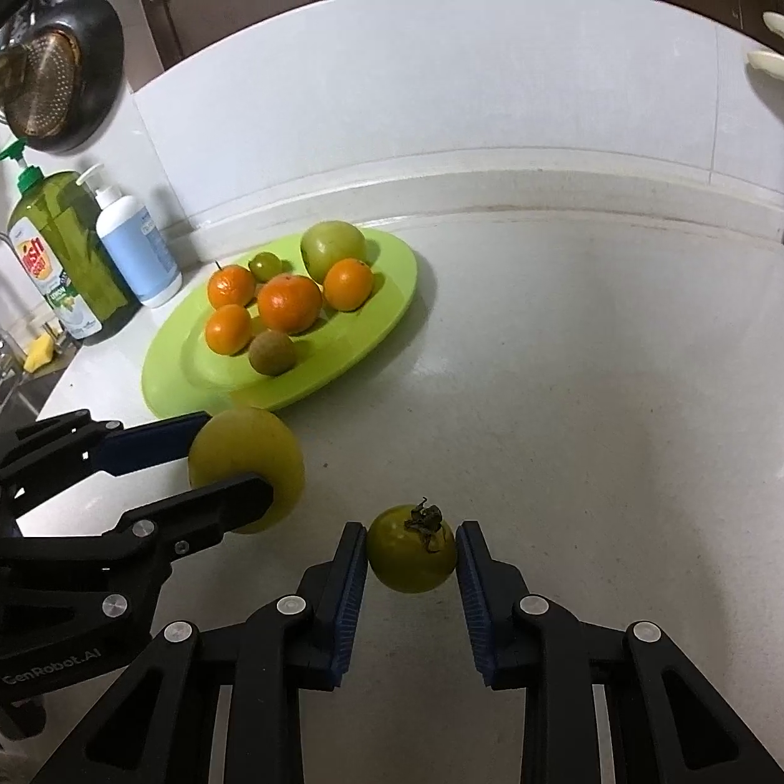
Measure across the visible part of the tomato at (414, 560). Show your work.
Physical size ≈ 2.8 cm
Opposite edges: (399, 505), (423, 592)
Apparent size = √((423 − 399)² + (592 − 505)²) = 90 px
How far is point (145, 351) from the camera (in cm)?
30.0
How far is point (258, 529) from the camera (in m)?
0.139
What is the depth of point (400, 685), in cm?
12.1
